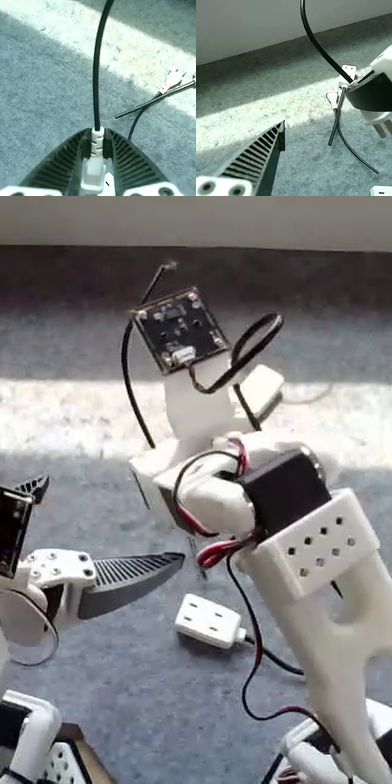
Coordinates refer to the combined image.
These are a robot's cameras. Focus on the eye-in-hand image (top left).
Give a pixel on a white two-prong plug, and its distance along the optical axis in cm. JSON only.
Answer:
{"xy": [93, 170], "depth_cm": 11.6}

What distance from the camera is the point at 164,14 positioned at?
0.989ft

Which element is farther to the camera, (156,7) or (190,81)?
(156,7)

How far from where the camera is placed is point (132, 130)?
0.876 feet

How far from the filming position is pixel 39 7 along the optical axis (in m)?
0.327

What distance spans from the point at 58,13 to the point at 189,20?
21.9 cm

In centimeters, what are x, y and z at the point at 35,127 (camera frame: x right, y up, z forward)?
(-9.4, -4.5, 28.6)

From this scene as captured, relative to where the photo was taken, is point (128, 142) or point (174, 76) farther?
point (174, 76)

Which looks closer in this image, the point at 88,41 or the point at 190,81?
the point at 190,81

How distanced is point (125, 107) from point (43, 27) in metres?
0.194

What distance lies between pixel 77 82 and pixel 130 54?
9.6cm

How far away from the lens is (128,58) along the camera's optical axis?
292mm

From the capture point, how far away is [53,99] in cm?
29.1

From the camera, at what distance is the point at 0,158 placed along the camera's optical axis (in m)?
0.281

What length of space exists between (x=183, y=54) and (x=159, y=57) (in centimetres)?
3.9

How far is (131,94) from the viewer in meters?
0.280

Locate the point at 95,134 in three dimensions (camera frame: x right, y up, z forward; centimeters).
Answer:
(-0.2, -2.3, 11.6)

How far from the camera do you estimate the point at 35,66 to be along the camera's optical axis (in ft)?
1.001
